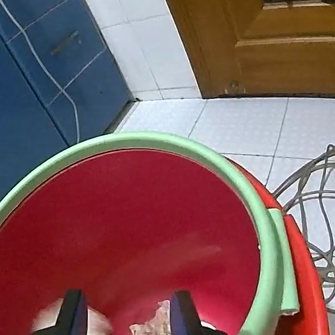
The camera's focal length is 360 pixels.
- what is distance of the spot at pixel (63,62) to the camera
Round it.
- 1.09m.
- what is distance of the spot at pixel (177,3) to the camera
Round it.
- 1.04m.
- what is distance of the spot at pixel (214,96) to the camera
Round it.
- 1.27m.
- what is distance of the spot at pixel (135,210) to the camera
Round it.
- 0.34m.
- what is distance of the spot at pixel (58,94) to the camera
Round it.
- 1.09m.
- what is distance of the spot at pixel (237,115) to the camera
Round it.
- 1.18m.
